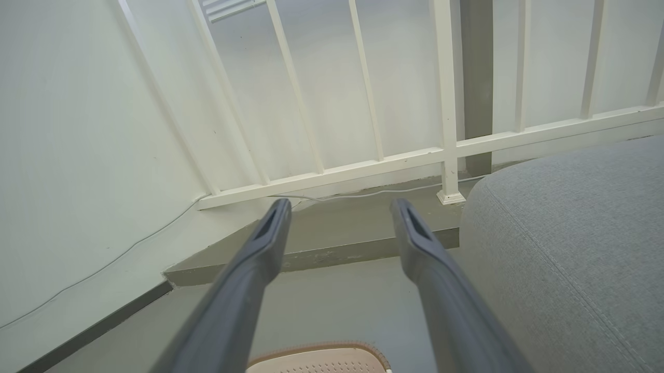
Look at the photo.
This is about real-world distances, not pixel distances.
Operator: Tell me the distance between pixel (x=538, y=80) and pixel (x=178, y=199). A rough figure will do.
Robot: That's roughly 1180 millimetres.
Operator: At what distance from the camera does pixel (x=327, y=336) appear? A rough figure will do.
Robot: Roughly 599 millimetres from the viewpoint.
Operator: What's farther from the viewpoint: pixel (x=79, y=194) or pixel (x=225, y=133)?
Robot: The more distant is pixel (x=225, y=133).
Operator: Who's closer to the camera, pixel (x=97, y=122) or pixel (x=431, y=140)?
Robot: Pixel (x=97, y=122), it seems.
